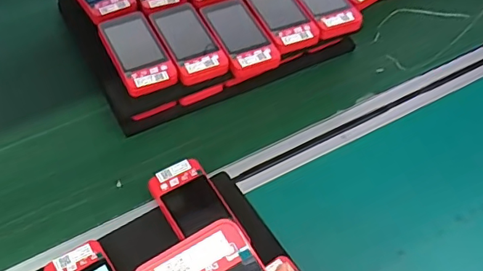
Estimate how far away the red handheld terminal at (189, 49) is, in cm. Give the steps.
Edges: (172, 7), (209, 80)
Physical size ≈ 10.2 cm
Apparent size = √((209 - 172)² + (80 - 7)²) = 82 px
Focal length ≈ 490 px
Distance = focal length × physical size / apparent size = 490 × 10.2 / 82 = 61.0 cm
